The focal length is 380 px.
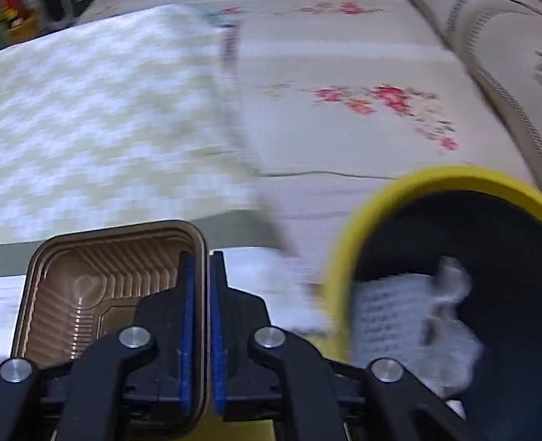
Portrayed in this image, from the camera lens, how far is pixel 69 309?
0.391 feet

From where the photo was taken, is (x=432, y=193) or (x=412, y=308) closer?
(x=432, y=193)

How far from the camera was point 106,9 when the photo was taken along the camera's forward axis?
1687 mm

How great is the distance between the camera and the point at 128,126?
0.763 ft

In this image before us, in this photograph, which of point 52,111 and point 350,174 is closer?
point 52,111

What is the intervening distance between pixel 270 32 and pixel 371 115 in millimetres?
610

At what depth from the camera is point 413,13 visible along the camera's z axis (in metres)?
1.479

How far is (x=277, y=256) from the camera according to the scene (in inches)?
7.29

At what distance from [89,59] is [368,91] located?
98.0cm

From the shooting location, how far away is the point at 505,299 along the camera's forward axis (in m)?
0.292

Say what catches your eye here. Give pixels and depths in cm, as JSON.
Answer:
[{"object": "yellow-rimmed bin", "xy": [478, 321], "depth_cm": 32.2}, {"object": "brown plastic tray", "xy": [91, 290], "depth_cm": 12.4}]

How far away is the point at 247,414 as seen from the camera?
0.070 m

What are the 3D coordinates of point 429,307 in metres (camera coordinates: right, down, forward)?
(0.146, 0.081, 0.317)

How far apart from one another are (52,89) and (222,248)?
8.37 inches

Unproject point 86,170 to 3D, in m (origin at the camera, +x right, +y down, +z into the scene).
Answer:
(-0.113, -0.029, 0.209)

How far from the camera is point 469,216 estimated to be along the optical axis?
0.281 metres

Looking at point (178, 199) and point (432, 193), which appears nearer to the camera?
point (178, 199)

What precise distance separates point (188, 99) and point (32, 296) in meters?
0.168
